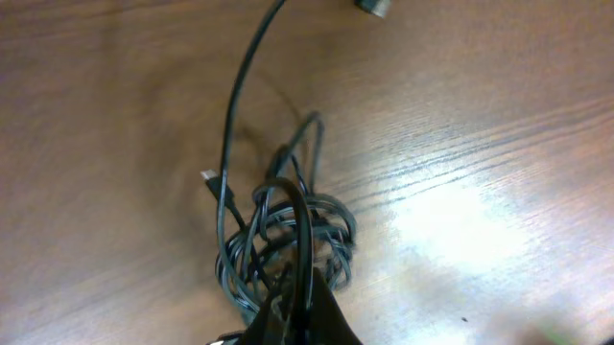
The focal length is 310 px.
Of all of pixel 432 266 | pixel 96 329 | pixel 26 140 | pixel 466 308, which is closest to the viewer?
pixel 26 140

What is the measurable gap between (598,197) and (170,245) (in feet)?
1.39

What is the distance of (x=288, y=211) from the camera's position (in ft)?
0.72

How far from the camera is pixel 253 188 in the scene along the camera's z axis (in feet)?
0.70

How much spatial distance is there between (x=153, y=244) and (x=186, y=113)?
87mm

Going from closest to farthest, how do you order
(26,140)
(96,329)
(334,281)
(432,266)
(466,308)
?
(26,140) → (96,329) → (334,281) → (432,266) → (466,308)

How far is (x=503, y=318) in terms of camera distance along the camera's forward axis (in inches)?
12.82

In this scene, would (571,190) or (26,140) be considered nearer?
(26,140)

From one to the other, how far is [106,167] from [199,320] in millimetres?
123

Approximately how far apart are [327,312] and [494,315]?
0.34m

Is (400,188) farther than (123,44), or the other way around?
(400,188)

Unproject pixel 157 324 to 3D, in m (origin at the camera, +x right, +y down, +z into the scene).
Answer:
(-0.104, 0.104, 0.213)

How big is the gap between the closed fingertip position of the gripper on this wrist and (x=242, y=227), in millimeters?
127

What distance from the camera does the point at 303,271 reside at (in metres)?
0.09

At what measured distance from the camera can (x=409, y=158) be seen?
0.25 metres

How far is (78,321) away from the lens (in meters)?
0.20

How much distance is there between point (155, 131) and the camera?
0.19 meters

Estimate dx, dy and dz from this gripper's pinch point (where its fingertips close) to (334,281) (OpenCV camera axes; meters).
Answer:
(0.022, 0.053, 0.154)

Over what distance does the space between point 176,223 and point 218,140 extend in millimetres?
61

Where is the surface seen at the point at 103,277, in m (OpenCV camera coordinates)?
(-0.130, 0.066, 0.195)

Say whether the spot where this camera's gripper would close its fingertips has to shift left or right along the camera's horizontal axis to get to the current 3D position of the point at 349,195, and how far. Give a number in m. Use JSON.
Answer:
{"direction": "right", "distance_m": 0.033}

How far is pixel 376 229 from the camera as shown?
0.25 m

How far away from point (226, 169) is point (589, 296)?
44.4cm

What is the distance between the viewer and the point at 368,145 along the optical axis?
0.23 metres

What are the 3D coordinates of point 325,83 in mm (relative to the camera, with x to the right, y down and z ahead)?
(12, -61, 213)

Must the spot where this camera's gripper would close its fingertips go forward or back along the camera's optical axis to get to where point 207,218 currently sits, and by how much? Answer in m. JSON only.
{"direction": "forward", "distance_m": 0.113}
